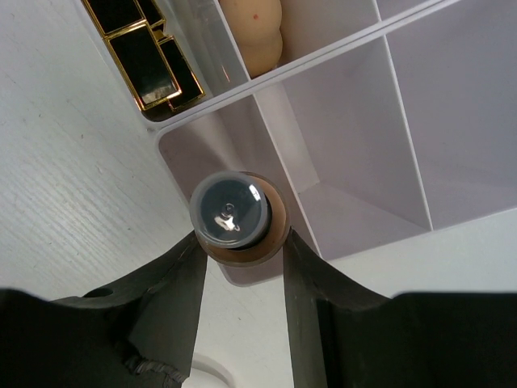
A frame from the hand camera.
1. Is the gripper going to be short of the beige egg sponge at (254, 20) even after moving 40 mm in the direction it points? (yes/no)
yes
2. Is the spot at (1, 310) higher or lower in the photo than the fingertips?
lower
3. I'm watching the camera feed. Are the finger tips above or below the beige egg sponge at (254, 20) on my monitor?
below
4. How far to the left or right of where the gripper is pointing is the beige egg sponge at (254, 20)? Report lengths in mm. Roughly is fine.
right 3 mm
